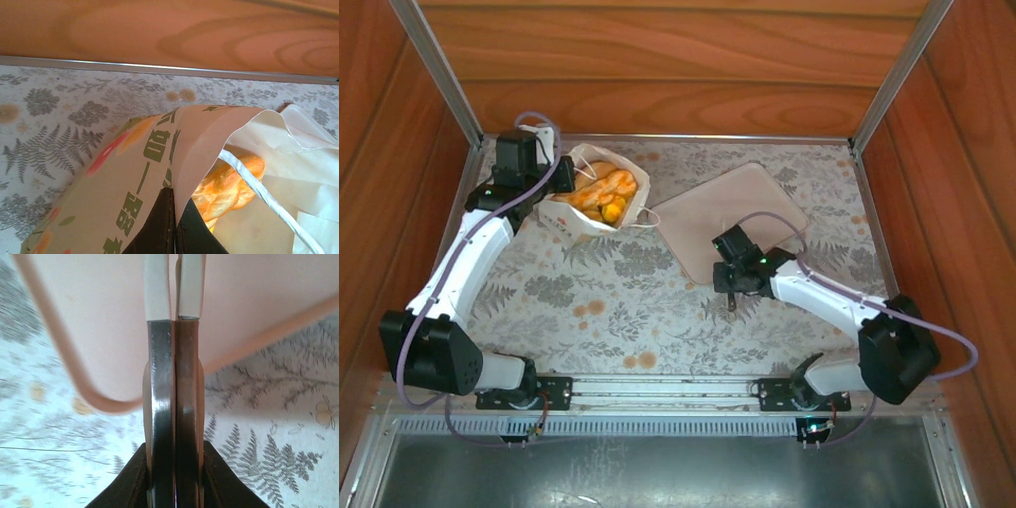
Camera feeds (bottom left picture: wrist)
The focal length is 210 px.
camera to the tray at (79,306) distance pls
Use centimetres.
16.3 cm
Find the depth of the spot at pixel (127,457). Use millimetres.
166 mm
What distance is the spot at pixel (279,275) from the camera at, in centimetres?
14.4 cm
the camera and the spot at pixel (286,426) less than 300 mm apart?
yep
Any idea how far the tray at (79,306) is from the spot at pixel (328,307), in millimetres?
182 mm
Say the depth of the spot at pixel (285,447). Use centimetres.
15.1 cm
